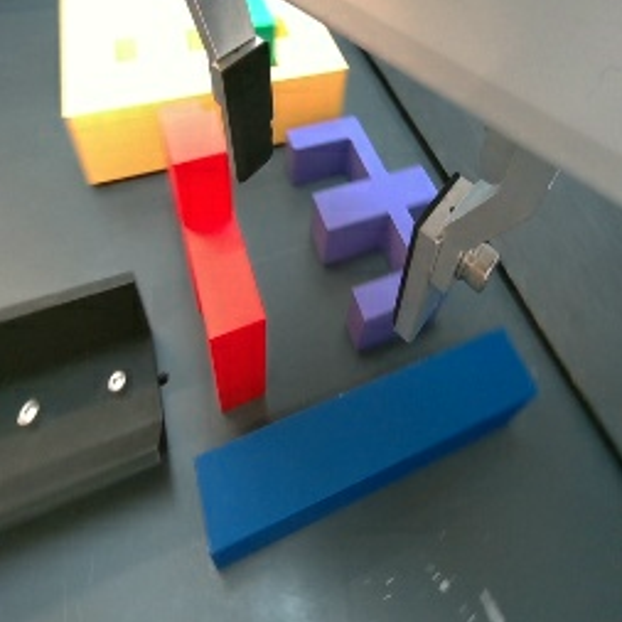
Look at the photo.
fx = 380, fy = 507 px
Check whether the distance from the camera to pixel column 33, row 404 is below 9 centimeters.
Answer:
no
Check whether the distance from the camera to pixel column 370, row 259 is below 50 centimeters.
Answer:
yes
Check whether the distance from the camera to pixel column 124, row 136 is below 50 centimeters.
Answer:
yes
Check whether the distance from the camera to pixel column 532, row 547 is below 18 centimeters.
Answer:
no
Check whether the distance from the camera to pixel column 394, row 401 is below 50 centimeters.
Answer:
yes
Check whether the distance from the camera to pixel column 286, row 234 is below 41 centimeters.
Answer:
yes
